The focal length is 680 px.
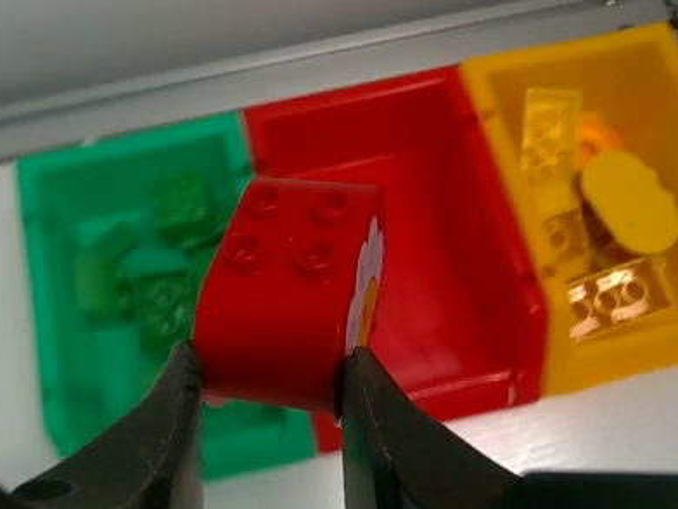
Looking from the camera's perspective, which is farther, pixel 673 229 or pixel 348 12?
pixel 348 12

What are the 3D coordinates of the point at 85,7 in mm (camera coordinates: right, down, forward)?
(-157, -152, 408)

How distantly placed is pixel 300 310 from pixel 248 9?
36.3 cm

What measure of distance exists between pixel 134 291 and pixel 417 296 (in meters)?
0.165

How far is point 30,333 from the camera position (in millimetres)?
390

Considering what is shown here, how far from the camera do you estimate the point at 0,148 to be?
1.438ft

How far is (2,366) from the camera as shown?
38.3cm

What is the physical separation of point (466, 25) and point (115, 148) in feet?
0.915

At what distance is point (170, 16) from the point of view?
43.5 centimetres

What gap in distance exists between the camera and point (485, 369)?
359 millimetres

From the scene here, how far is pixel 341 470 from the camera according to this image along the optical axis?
377 mm

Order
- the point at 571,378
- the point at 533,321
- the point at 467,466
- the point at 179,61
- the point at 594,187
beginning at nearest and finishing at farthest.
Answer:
the point at 467,466 → the point at 533,321 → the point at 571,378 → the point at 594,187 → the point at 179,61

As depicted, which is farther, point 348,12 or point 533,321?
point 348,12

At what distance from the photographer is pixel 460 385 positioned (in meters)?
0.353

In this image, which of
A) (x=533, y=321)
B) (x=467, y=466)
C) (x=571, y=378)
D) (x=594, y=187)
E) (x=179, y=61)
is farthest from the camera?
(x=179, y=61)

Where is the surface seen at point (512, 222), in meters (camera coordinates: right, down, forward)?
(0.085, -0.016, 0.343)

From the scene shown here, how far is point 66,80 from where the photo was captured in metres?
0.462

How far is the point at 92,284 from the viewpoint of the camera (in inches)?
13.99

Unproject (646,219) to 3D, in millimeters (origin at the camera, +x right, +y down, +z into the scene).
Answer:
(166, -19, 380)

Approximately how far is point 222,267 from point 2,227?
324 mm

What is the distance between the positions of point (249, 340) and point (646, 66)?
1.112ft

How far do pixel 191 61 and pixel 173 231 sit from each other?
0.542 feet

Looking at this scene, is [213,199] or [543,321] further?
[213,199]
